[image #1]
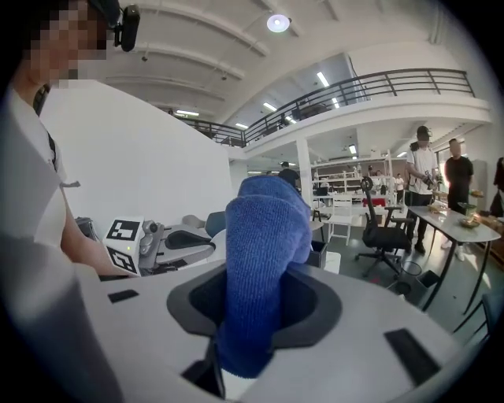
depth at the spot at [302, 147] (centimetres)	280
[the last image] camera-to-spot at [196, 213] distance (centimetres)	195
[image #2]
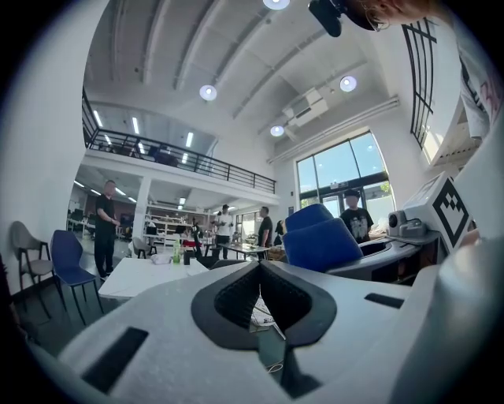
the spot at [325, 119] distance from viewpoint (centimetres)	390
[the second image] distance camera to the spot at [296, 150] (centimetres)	497
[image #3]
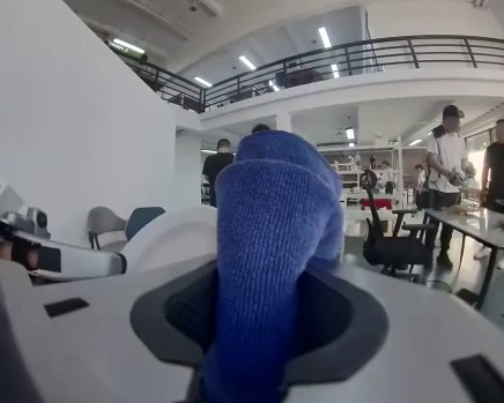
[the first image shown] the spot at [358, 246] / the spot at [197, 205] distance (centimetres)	287
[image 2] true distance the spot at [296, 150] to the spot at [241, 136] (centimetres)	259
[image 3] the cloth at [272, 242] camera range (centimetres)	9
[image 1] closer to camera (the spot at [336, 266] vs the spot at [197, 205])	spot at [336, 266]
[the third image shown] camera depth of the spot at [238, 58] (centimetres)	481
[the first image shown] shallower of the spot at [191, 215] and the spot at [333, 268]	spot at [333, 268]
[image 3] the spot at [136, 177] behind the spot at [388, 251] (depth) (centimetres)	64
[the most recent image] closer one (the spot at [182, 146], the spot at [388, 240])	spot at [388, 240]
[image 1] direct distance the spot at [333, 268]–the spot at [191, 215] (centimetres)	205
